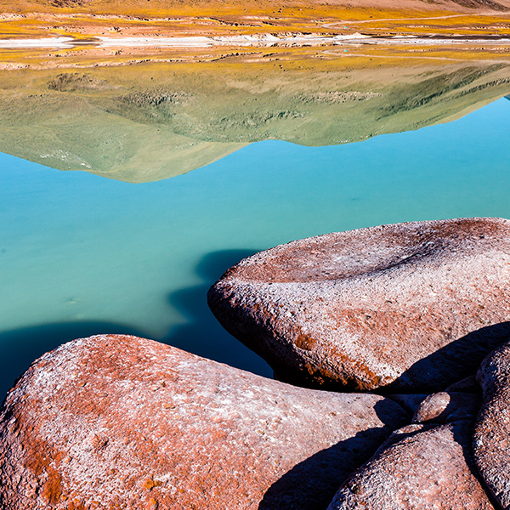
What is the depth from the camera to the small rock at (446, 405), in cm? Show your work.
Edges: (417, 408), (478, 409)
True size across the line of sight ≈ 35.7 cm
Size in pixels = √((478 − 417)² + (409 − 408)²) = 61 px
Focal length ≈ 590 px
Depth = focal length × true size ÷ size in pixels = 590 × 35.7 ÷ 61 = 345.3 cm
